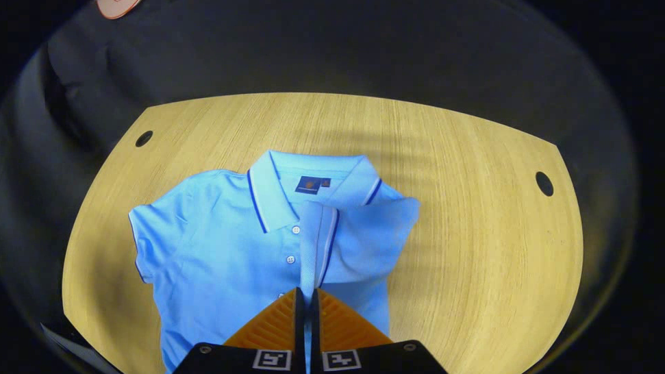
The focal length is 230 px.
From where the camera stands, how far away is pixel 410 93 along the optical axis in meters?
0.35

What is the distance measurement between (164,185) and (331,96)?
13.61 inches

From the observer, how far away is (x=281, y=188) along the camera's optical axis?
265 millimetres

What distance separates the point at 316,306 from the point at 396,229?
0.13 metres

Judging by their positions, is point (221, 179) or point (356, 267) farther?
point (221, 179)

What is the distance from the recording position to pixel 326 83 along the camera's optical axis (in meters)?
0.36

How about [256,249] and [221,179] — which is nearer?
[256,249]

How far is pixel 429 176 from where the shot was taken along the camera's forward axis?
276mm

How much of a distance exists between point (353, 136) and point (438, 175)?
0.14 meters

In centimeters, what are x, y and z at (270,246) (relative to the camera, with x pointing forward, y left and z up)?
(22.7, 6.7, -7.4)

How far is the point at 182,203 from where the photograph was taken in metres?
0.26

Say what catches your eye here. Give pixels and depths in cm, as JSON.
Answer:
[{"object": "light blue polo shirt", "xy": [222, 259], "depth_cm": 21.7}, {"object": "wooden table", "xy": [468, 231], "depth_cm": 23.2}]

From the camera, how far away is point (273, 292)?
19.6cm

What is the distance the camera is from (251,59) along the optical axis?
0.30 m

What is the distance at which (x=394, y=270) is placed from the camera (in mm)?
213

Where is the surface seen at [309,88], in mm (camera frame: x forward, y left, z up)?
(376, 39, 212)

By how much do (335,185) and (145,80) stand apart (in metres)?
0.54
